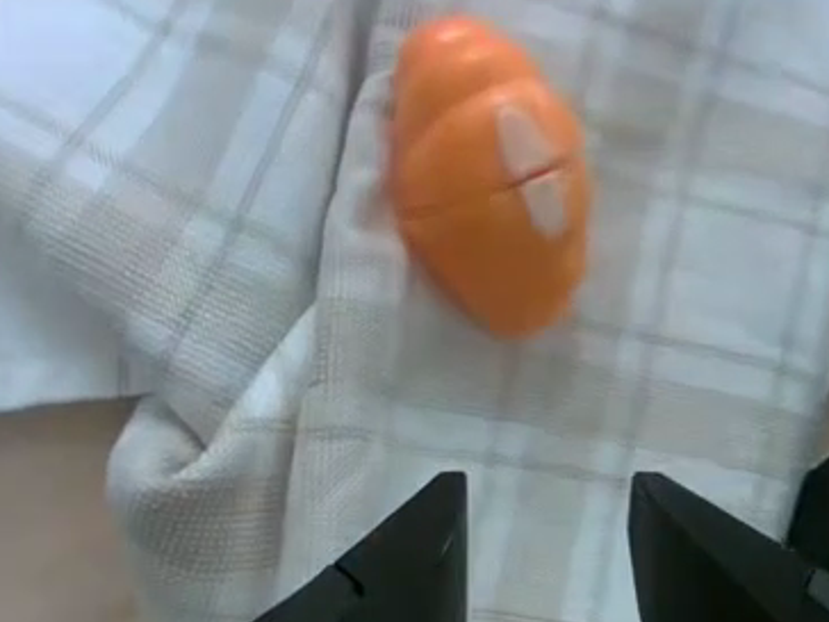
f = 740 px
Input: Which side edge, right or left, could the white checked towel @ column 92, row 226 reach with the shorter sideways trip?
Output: left
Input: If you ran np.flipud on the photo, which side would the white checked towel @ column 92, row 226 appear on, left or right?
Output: left
